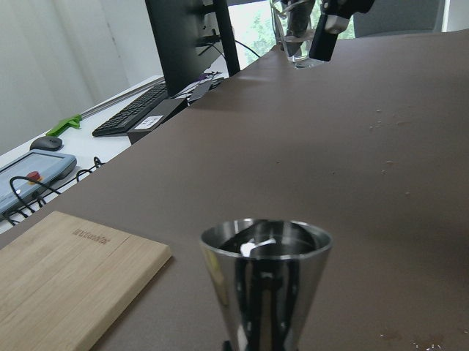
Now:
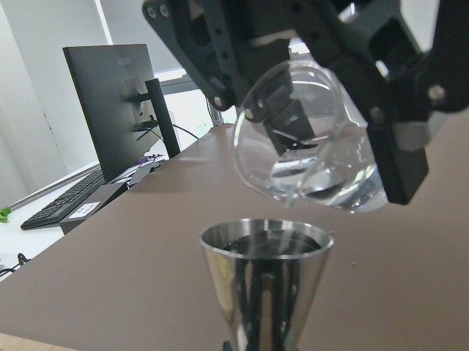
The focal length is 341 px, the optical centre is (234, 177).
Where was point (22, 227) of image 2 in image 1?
[93, 134]
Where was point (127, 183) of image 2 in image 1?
[187, 100]
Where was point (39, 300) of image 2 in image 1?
[114, 196]
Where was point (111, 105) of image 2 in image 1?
[175, 17]
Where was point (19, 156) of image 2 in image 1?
[86, 67]
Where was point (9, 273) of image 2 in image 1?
[87, 173]
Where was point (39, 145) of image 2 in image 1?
[104, 56]
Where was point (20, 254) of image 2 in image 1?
[95, 158]
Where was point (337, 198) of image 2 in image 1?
moved
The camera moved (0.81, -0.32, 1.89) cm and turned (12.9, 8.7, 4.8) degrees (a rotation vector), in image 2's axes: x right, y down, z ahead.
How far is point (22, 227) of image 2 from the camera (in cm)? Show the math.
Match in image 1: (93, 134)
Lens distortion: small
Without the rotation = (93, 134) rotated by (-12.9, -8.7, -4.8) degrees = (27, 226)
Shift in x = 27 - 22 = 5 px, too small to triangulate
Estimated depth ≈ 100.3 cm
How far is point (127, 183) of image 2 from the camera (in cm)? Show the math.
Match in image 1: (187, 100)
Lens distortion: small
Without the rotation = (187, 100) rotated by (-12.9, -8.7, -4.8) degrees = (131, 183)
Shift in x = 131 - 127 = 4 px, too small to triangulate
Estimated depth ≈ 104.8 cm
